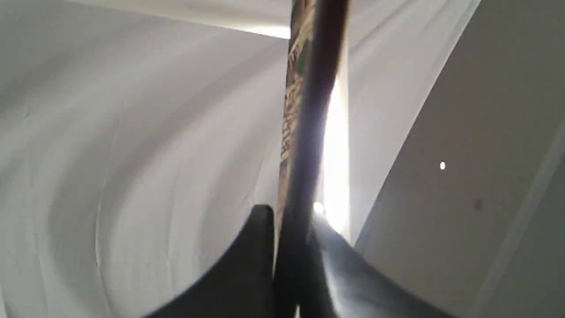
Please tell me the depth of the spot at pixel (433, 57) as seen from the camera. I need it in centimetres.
Around 136.7 cm
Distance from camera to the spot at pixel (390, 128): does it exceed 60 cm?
Yep
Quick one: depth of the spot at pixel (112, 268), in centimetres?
Around 145.5 cm
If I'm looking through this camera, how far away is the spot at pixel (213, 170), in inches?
Around 55.3 in
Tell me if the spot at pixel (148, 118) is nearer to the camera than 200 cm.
Yep
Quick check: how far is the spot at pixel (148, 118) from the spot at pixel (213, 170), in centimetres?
Around 28.8 cm
